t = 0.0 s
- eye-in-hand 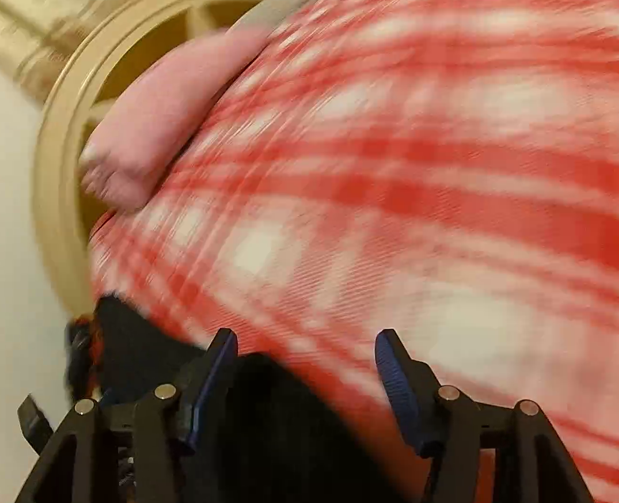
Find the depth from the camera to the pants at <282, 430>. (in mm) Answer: About 122 millimetres from the camera.
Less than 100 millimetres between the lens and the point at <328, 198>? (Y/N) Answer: N.
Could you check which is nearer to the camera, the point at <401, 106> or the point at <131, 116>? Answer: The point at <401, 106> is closer.
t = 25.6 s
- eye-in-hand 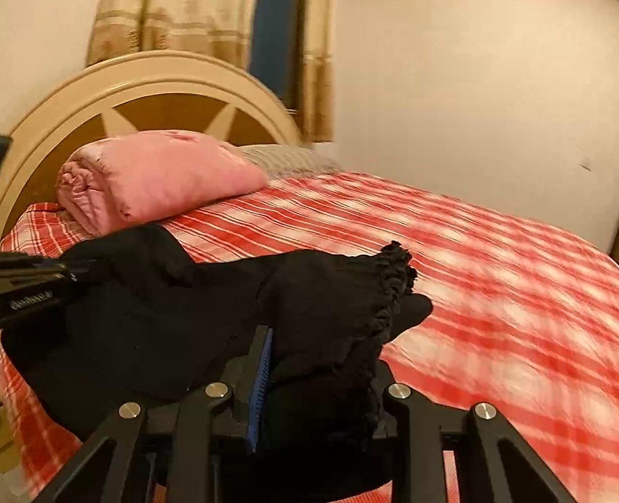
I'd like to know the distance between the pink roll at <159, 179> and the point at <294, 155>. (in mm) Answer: ~734 millimetres
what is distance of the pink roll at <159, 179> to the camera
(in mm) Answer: Looks like 576 millimetres.
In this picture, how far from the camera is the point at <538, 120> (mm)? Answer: That's 1381 millimetres.
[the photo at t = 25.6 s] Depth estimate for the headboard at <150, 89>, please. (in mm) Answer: 853 millimetres from the camera.
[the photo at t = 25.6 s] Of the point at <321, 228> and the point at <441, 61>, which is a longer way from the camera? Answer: That's the point at <441, 61>.
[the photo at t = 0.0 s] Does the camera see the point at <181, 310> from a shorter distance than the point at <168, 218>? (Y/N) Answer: Y.
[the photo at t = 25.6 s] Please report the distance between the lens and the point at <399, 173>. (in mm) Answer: Looks like 1800 millimetres.
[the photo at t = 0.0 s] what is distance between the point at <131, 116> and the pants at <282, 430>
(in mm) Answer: Best guess: 599 millimetres.
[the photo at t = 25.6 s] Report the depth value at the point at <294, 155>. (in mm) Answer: Its depth is about 1212 millimetres.
